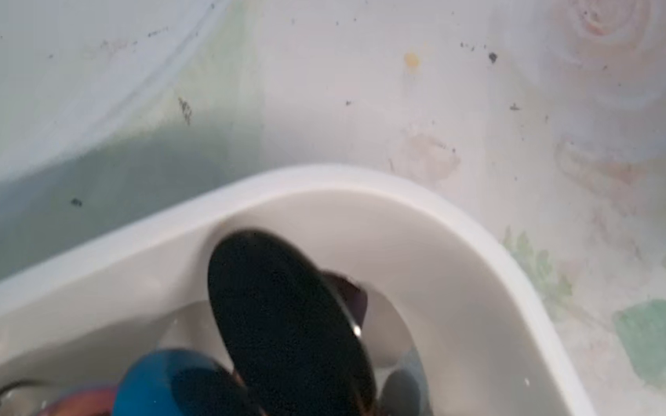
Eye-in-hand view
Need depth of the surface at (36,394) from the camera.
11.0 cm

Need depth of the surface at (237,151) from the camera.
18.1 cm

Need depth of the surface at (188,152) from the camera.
17.7 cm

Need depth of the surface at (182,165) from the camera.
17.5 cm

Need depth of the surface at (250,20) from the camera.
19.8 cm

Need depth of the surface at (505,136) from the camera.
20.9 cm

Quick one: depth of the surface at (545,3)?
23.1 cm

